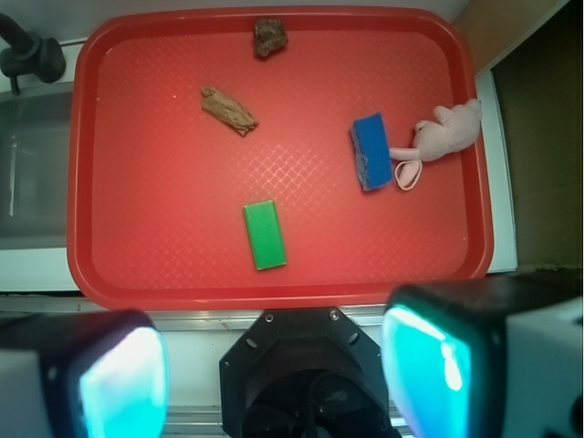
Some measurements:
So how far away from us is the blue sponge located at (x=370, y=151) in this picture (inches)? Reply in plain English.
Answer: Looking through the camera, the blue sponge located at (x=370, y=151) is about 11 in away.
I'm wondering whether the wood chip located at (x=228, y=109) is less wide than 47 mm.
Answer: yes
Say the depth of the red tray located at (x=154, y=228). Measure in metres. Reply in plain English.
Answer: The camera sees the red tray located at (x=154, y=228) at a depth of 0.29 m.
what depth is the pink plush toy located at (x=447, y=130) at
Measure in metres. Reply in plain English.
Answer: In this image, the depth of the pink plush toy located at (x=447, y=130) is roughly 0.28 m.
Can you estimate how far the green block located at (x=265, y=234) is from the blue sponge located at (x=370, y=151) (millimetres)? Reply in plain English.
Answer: The 3D distance between the blue sponge located at (x=370, y=151) and the green block located at (x=265, y=234) comes to 130 mm.
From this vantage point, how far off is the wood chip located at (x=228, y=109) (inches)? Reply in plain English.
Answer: In this image, the depth of the wood chip located at (x=228, y=109) is roughly 12 in.
